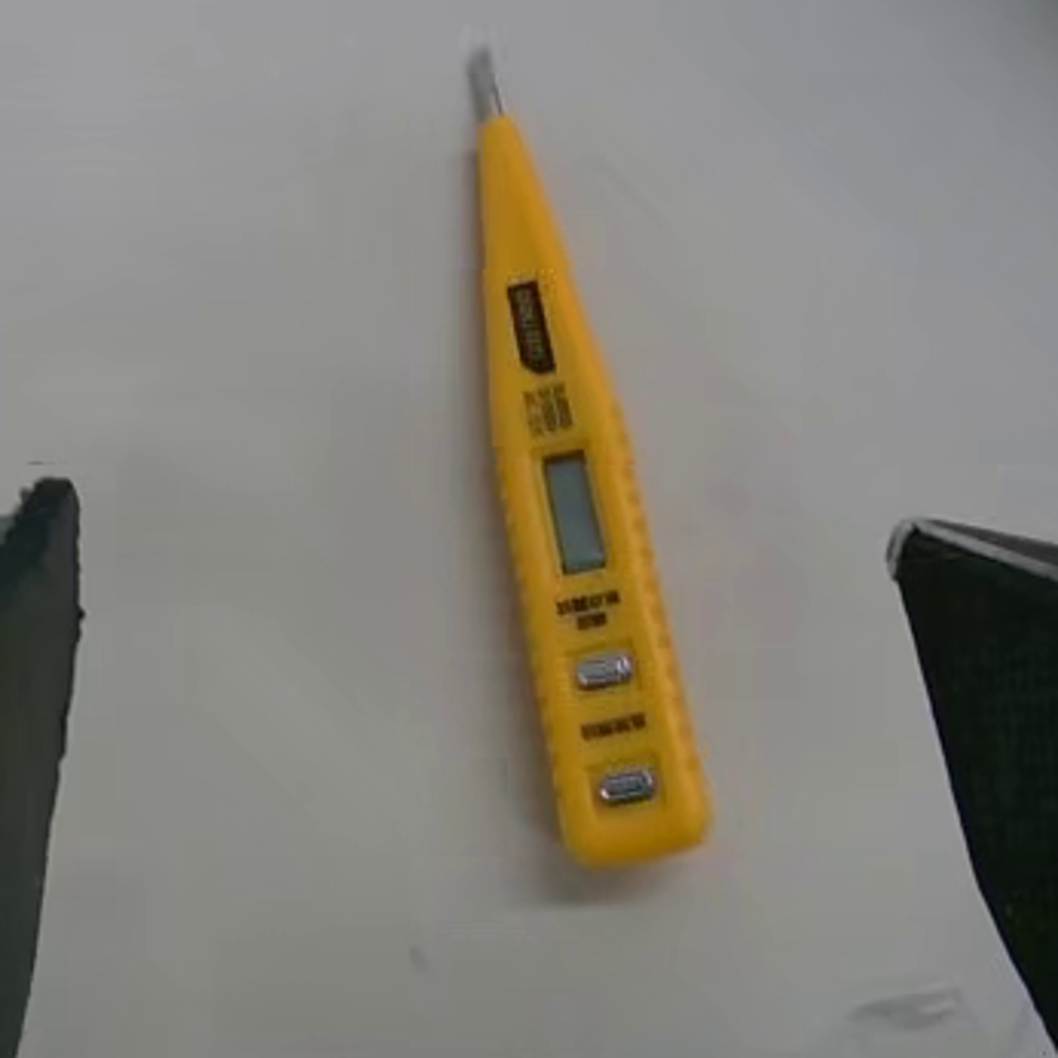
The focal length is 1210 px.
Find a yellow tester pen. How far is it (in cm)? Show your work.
Pixel: (570, 533)
Edges: (496, 472), (627, 443)
Size in the image = √((627 - 496)² + (472 - 443)²) = 134 px
Actual size ≈ 1.9 cm
Distance = focal length · actual size / size in the image = 1210 · 1.9 / 134 = 17.2 cm
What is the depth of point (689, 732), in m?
0.156
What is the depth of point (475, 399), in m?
0.180
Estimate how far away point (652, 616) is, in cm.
16.1
